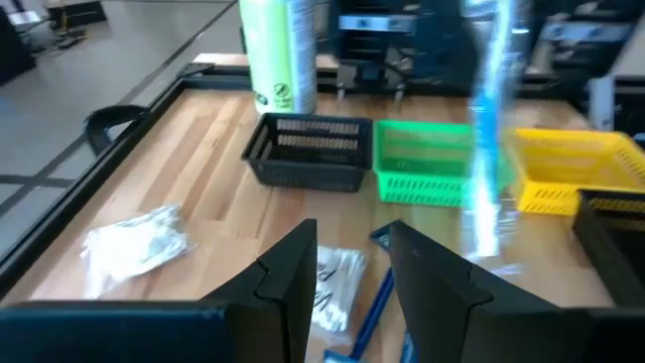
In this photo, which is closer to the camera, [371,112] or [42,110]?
[371,112]

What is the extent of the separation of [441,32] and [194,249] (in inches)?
12.54

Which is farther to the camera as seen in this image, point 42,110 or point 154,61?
point 154,61

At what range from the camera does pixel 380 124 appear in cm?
44.9

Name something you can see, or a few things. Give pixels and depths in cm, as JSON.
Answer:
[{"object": "blue toothbrush", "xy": [373, 309], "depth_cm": 30.4}]

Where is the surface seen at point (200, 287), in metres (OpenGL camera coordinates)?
(-0.125, -0.104, -0.327)

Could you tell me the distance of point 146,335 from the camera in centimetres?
3.5

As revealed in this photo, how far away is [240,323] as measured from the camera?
3.7 centimetres

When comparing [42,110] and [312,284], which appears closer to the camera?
[312,284]

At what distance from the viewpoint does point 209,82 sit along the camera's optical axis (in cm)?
65.4

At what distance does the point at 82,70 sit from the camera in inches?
117.76

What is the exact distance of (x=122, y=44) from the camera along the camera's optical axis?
3.448 metres

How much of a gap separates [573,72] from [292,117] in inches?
13.16

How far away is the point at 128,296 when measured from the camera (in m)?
0.319

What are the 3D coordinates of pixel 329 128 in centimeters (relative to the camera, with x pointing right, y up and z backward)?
(0.7, 8.1, -47.8)

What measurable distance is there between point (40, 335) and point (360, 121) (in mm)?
448

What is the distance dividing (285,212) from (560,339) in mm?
373

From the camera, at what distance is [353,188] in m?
0.413
